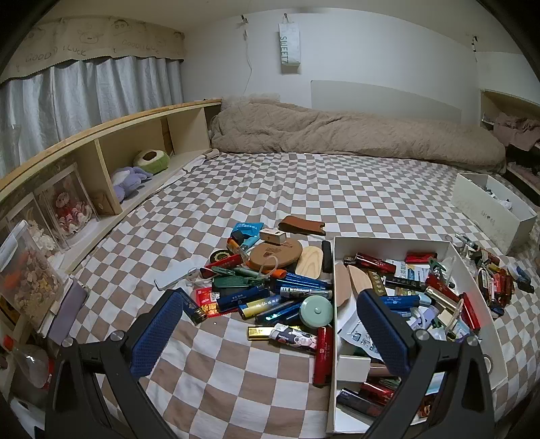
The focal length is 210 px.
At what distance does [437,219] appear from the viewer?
1.492ft

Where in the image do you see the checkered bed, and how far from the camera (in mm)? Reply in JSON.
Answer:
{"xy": [237, 370], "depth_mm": 217}

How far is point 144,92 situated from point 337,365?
1337mm

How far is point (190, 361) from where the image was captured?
22.0 centimetres

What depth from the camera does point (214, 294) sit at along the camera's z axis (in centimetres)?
32.5

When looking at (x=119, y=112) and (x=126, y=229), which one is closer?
(x=126, y=229)

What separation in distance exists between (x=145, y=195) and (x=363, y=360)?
750mm

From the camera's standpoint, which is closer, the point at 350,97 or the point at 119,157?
the point at 119,157

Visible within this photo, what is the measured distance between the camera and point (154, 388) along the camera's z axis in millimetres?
179

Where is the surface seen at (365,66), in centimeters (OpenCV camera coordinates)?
(60.3, -102.8, 87.0)

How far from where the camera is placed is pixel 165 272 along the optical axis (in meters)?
0.355

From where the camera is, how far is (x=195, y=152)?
1015mm

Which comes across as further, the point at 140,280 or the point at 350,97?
the point at 350,97

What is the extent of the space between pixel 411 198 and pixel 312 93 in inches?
36.12

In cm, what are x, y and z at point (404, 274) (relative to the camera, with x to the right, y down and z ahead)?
(24.6, 7.6, 31.1)

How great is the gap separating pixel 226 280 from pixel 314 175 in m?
0.535

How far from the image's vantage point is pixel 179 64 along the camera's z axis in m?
1.012

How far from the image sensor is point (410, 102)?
2.982ft
